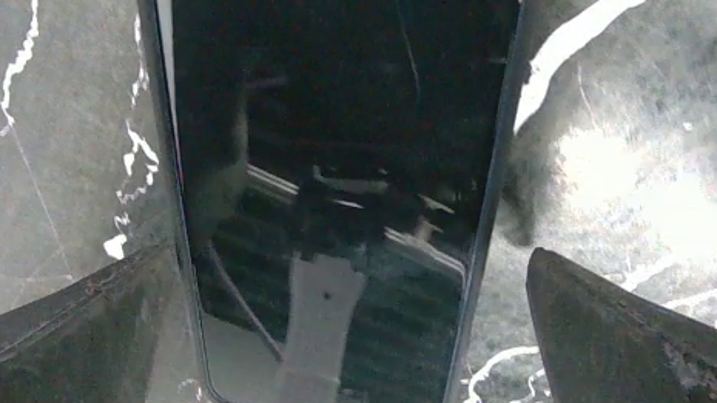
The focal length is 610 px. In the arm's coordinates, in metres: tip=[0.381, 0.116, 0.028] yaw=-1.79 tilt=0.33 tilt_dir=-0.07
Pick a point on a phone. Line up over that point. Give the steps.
Phone: at (335, 10)
Where the gripper would land: (349, 262)
Error right in the image ≈ -0.004 m
Error up in the image ≈ 0.062 m
Image right, in the arm's axes = (cos(yaw), sin(yaw)) = (cos(-1.79), sin(-1.79)) = (-0.217, -0.976)
Image up, in the arm's axes = (-sin(yaw), cos(yaw)) = (0.976, -0.217)
Move = error right · image right + error up · image up = -0.004 · (-0.217, -0.976) + 0.062 · (0.976, -0.217) = (0.061, -0.010) m
Target = tip + move = (0.381, 0.116) + (0.061, -0.010) = (0.442, 0.106) m
Distance to move = √(0.061² + (-0.010)²) = 0.062 m
Lined up to begin with (within 0.02 m)? 0.062 ≥ 0.02, so no
